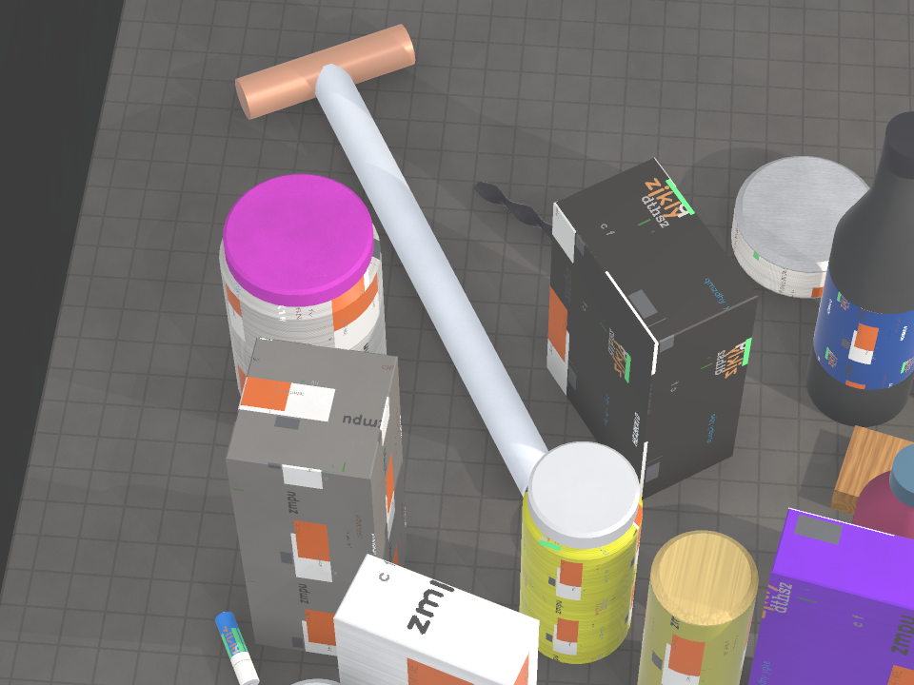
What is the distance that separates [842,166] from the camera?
1.503 meters

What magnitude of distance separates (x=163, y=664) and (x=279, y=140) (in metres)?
0.361

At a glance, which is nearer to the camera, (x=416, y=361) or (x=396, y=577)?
(x=396, y=577)

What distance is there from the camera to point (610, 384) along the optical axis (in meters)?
1.374

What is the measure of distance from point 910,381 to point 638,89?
276 mm

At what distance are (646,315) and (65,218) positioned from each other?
1.093 meters

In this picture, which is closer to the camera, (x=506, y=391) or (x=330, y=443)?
(x=330, y=443)

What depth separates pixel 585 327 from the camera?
1.373 meters

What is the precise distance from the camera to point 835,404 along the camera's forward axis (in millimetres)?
1434

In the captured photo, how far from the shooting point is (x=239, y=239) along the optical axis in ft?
4.400

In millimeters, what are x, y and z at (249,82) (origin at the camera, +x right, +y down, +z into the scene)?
(-127, -160, 1553)

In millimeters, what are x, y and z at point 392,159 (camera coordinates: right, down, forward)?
(-39, -111, 1527)

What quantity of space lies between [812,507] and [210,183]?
417mm

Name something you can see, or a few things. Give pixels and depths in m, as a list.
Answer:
- box (648, 325): 1.290 m
- can (698, 611): 1.230 m

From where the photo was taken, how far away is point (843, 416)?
1438mm

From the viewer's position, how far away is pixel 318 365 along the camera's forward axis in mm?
1235

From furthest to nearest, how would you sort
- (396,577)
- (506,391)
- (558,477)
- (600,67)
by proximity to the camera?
(600,67), (506,391), (558,477), (396,577)

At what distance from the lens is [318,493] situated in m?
1.220
